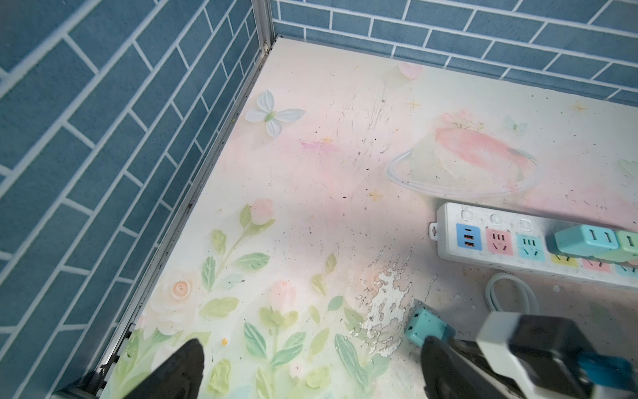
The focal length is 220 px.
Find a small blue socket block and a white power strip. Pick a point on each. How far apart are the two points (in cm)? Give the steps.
Small blue socket block: at (468, 233), depth ≈ 32.7 cm
White power strip: at (488, 237), depth ≈ 32.5 cm
Difference in the image plane ≈ 2.8 cm
Depth difference = 32.7 - 32.5 = 0.2 cm
Distance = √(difference in the image plane² + depth difference²) = √(2.8² + 0.2²) = 2.8 cm
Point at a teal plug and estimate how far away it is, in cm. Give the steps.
Pixel: (426, 326)
Opposite edges: (417, 345), (438, 317)
Span in the image = √((438 - 417)² + (345 - 317)²) = 35 px
True span ≈ 4.3 cm
Distance from the camera = focal length · true span / span in the image = 220 · 4.3 / 35 = 27.0 cm
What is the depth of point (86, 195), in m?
0.265
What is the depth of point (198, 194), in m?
0.399
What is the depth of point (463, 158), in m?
0.415
